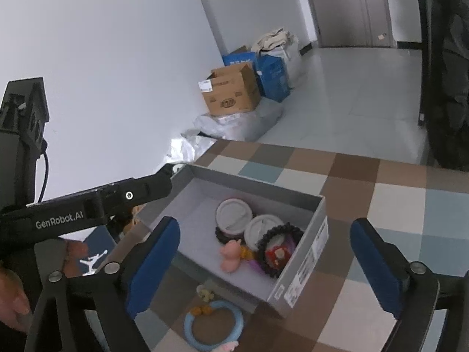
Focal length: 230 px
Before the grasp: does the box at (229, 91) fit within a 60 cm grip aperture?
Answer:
Yep.
